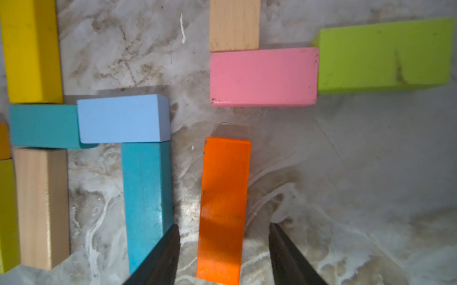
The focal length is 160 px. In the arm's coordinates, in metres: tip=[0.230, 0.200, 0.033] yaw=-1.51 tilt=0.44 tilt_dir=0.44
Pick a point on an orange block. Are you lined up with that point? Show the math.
Orange block: at (224, 197)
Where the gripper would land: (228, 226)
Error right in the picture ≈ -0.003 m
Error up in the picture ≈ 0.018 m
Picture right, in the arm's axes = (cos(yaw), sin(yaw)) = (cos(-1.51), sin(-1.51)) = (0.061, -0.998)
Picture up, in the arm's axes = (-sin(yaw), cos(yaw)) = (0.998, 0.061)
Move = error right · picture right + error up · picture up = -0.003 · (0.061, -0.998) + 0.018 · (0.998, 0.061) = (0.018, 0.004) m
Target = tip + move = (0.230, 0.200) + (0.018, 0.004) = (0.248, 0.204) m
Distance to move = √(0.018² + 0.004²) = 0.018 m
Lined up (within 0.02 m)? 0.018 < 0.02, so yes
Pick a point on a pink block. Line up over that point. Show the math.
Pink block: at (263, 78)
Where the gripper would land: (228, 226)
Error right in the picture ≈ 0.020 m
Error up in the picture ≈ 0.085 m
Picture right, in the arm's axes = (cos(yaw), sin(yaw)) = (cos(-1.51), sin(-1.51)) = (0.061, -0.998)
Picture up, in the arm's axes = (-sin(yaw), cos(yaw)) = (0.998, 0.061)
Move = error right · picture right + error up · picture up = 0.020 · (0.061, -0.998) + 0.085 · (0.998, 0.061) = (0.086, -0.015) m
Target = tip + move = (0.230, 0.200) + (0.086, -0.015) = (0.316, 0.185) m
Distance to move = √(0.086² + (-0.015)²) = 0.087 m
Lined up before the move (within 0.02 m)? 0.087 ≥ 0.02, so no
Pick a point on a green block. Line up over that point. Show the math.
Green block: at (383, 55)
Where the gripper would land: (228, 226)
Error right in the picture ≈ 0.082 m
Error up in the picture ≈ 0.093 m
Picture right, in the arm's axes = (cos(yaw), sin(yaw)) = (cos(-1.51), sin(-1.51)) = (0.061, -0.998)
Picture up, in the arm's axes = (-sin(yaw), cos(yaw)) = (0.998, 0.061)
Move = error right · picture right + error up · picture up = 0.082 · (0.061, -0.998) + 0.093 · (0.998, 0.061) = (0.098, -0.076) m
Target = tip + move = (0.230, 0.200) + (0.098, -0.076) = (0.328, 0.124) m
Distance to move = √(0.098² + (-0.076)²) = 0.124 m
Lined up before the move (within 0.02 m)? 0.124 ≥ 0.02, so no
